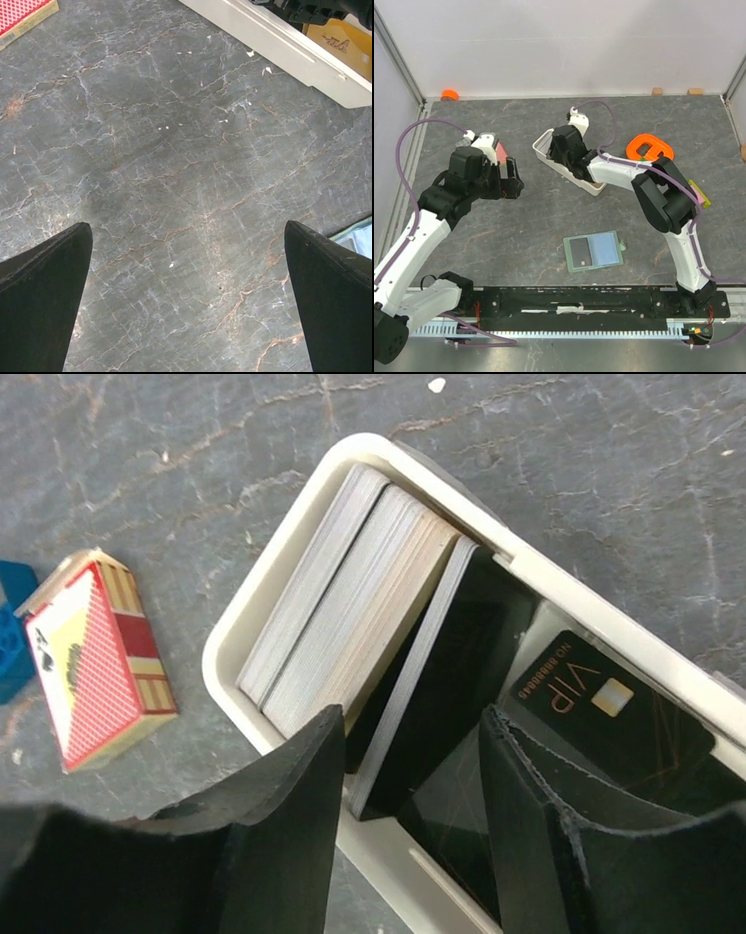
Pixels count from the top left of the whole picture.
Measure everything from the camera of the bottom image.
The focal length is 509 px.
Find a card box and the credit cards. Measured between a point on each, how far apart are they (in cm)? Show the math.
Card box: at (98, 662), depth ≈ 25.4 cm
Credit cards: at (456, 650), depth ≈ 15.1 cm
Difference in the image plane ≈ 17.2 cm
Depth difference = 25.4 - 15.1 = 10.3 cm
Distance = √(difference in the image plane² + depth difference²) = √(17.2² + 10.3²) = 20.0 cm
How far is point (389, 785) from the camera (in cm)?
15.2
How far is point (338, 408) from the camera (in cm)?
22.9
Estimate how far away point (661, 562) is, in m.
0.171
